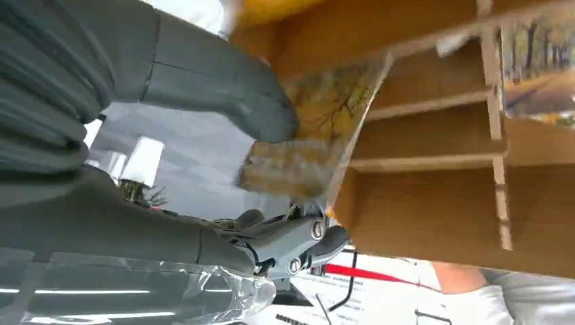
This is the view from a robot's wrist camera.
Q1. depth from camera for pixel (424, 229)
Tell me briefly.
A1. Around 19.8 cm.

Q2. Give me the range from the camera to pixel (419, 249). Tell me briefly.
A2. 19.5 cm from the camera.

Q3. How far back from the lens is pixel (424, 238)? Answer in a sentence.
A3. I'd estimate 19.6 cm.

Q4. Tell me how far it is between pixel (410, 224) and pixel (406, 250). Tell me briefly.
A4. Just about 1.8 cm.

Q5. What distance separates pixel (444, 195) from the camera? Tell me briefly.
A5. About 20.0 cm.

